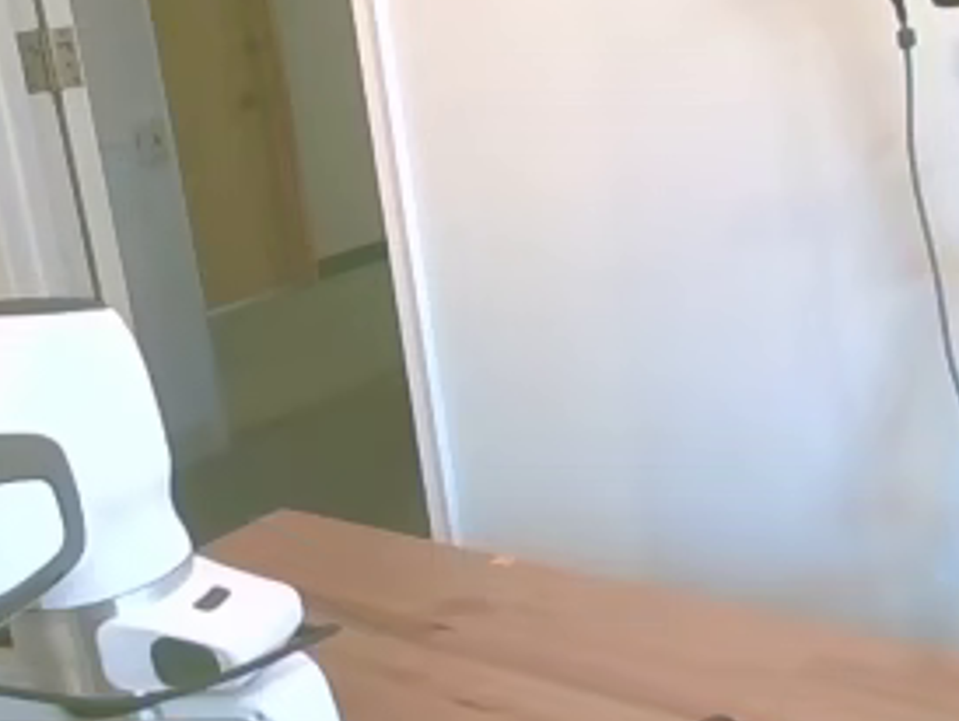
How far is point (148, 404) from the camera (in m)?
0.616
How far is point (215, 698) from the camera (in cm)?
60.6
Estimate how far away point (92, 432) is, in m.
0.588
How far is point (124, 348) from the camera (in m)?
0.606
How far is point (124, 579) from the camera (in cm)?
60.3
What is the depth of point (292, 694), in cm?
61.3
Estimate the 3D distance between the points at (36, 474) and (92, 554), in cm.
5.7
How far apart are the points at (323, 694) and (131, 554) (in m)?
0.110
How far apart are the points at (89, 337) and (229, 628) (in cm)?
14.1
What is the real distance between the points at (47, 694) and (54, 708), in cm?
3.6
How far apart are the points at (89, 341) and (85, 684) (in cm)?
15.3
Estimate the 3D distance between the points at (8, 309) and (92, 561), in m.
0.114
